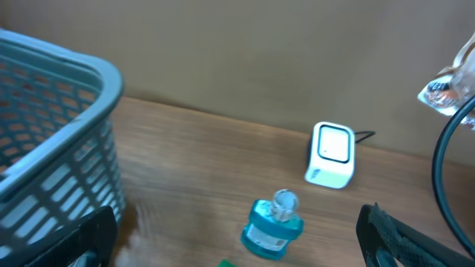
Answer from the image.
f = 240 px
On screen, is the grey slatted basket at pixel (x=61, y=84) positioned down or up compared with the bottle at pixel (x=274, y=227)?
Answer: up
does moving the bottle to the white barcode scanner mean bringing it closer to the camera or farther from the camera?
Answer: farther
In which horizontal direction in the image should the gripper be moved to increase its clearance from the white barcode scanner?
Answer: left
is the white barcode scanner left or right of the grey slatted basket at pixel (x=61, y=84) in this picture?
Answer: right
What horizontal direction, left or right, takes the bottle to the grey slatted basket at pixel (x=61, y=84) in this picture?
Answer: left
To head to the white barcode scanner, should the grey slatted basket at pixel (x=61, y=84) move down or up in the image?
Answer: down
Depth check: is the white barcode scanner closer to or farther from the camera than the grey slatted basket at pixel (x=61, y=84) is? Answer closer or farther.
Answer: farther
